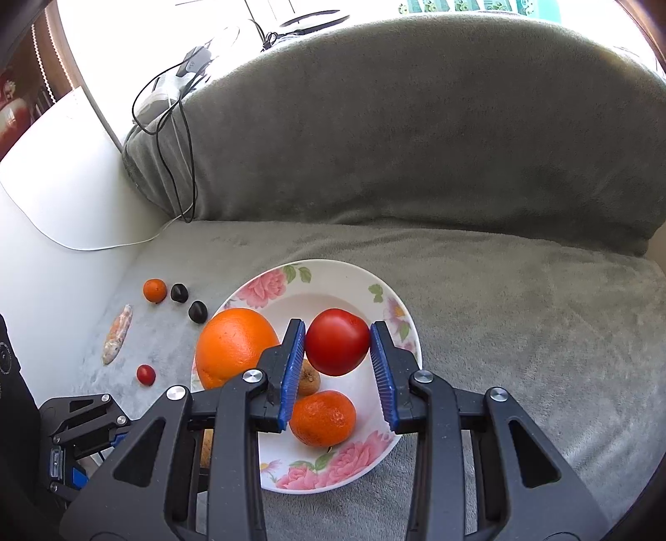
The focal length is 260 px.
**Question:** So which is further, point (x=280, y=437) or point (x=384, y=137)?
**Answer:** point (x=384, y=137)

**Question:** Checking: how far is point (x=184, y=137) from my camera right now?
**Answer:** 26.9 cm

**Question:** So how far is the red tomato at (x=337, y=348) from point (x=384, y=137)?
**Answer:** 17.6 cm

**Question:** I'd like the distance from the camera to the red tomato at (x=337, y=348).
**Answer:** 11.0 cm

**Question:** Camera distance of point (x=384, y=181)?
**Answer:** 23.8 cm

